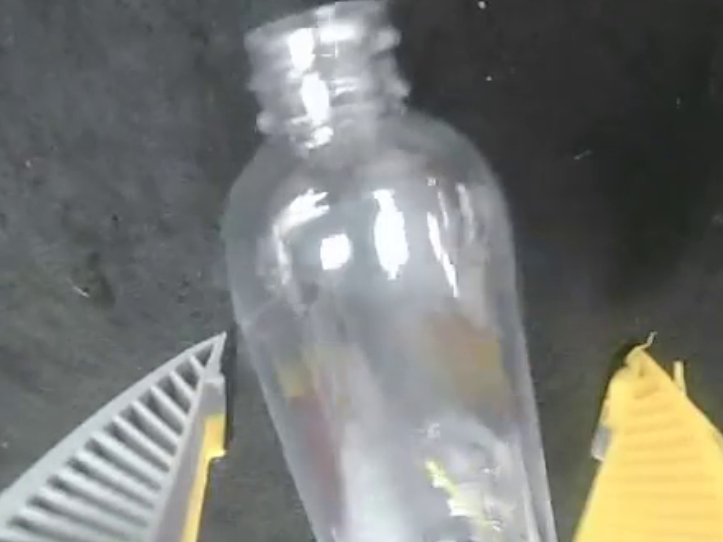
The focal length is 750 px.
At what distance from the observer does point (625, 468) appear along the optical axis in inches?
4.13

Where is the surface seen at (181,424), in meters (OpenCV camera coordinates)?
(-0.026, 0.023, 0.108)

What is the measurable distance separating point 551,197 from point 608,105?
0.02 metres

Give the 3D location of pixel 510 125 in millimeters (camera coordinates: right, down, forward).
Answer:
(25, -25, 127)

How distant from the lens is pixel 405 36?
12.1 centimetres

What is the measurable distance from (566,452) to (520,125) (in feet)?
0.23

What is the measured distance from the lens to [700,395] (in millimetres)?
150

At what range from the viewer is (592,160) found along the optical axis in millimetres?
130

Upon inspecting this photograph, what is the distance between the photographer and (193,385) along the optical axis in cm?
11.8

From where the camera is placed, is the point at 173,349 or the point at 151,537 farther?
the point at 173,349

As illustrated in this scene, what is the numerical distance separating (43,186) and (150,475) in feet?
0.20

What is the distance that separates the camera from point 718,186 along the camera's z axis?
5.22 inches

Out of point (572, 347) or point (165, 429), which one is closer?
point (165, 429)

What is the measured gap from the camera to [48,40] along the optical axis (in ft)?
0.39

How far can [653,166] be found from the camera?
131 millimetres

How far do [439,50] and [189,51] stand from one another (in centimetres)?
4.1

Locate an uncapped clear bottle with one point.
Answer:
(386, 330)
